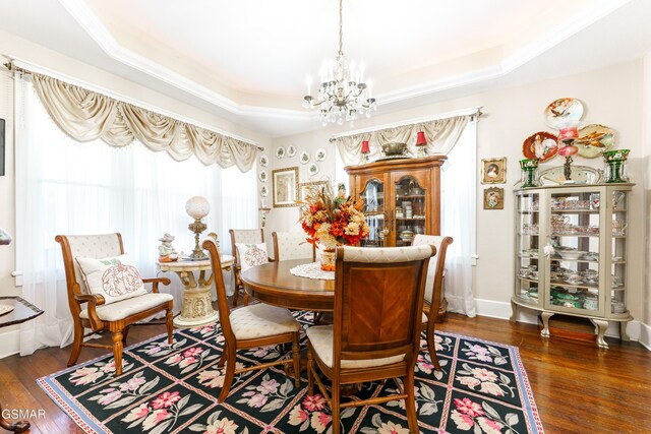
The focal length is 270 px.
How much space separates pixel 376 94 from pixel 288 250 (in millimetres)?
2268

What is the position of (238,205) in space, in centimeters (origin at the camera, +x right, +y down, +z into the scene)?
(-132, -17, 411)

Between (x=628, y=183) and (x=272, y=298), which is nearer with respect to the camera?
(x=272, y=298)

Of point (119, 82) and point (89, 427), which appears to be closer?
point (89, 427)

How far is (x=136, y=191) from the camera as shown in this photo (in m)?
2.94

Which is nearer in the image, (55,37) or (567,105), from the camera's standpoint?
(55,37)

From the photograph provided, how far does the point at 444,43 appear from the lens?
9.01 feet

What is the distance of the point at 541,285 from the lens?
2656 millimetres

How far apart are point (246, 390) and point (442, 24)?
133 inches

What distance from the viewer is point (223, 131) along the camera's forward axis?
3.84 metres

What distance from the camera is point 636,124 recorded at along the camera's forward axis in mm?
2520

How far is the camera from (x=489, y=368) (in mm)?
2029

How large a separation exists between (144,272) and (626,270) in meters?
4.78

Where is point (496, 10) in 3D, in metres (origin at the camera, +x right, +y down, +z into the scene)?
(1.46, -1.75, 2.30)

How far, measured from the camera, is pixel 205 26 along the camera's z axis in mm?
2463

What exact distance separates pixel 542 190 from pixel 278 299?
2718 mm

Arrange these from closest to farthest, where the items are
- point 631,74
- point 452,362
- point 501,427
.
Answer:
point 501,427
point 452,362
point 631,74

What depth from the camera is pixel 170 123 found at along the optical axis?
3139 mm

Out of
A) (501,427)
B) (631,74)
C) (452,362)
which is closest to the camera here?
(501,427)

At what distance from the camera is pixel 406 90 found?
128 inches

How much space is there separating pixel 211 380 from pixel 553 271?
3202mm

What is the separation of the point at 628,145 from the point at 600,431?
2533mm

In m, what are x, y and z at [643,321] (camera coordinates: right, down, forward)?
(2.90, 0.96, 2.47)
